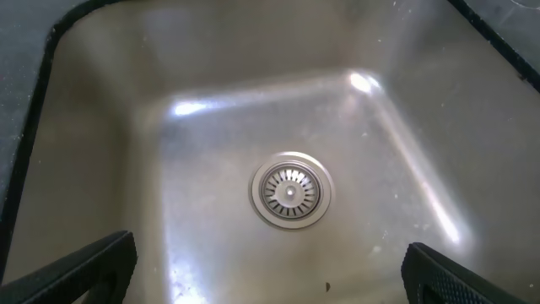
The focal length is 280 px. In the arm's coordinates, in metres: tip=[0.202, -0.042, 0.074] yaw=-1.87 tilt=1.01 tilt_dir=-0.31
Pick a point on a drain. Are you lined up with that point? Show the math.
Drain: at (290, 189)
Going straight down, the gripper lands at: (266, 289)
Offset right in the image ≈ 0.032 m
Offset up in the image ≈ 0.132 m
Image right, in the arm's axes = (cos(yaw), sin(yaw)) = (cos(-1.87), sin(-1.87)) = (-0.295, -0.956)
Image up, in the arm's axes = (-sin(yaw), cos(yaw)) = (0.956, -0.295)
Move = offset right × image right + offset up × image up = 0.032 × (-0.295, -0.956) + 0.132 × (0.956, -0.295) = (0.117, -0.070) m
Goal = tip + move = (0.202, -0.042) + (0.117, -0.070) = (0.319, -0.112) m
Length of the move = √(0.117² + (-0.070)²) = 0.136 m
Lined up (within 0.02 m)? 0.136 ≥ 0.02, so no
